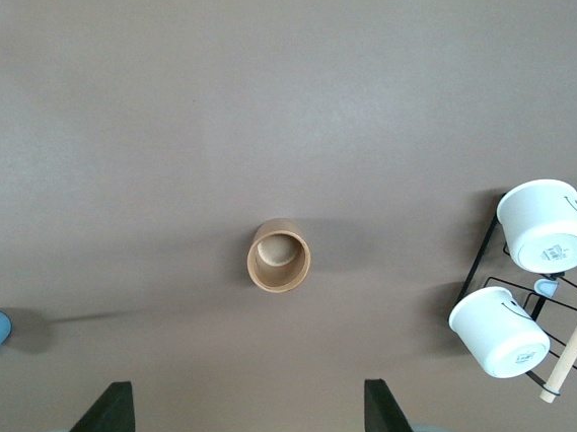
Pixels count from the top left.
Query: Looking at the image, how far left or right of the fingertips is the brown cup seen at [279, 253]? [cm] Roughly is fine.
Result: right 2
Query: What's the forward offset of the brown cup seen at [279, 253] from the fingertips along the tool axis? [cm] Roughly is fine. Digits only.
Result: 45
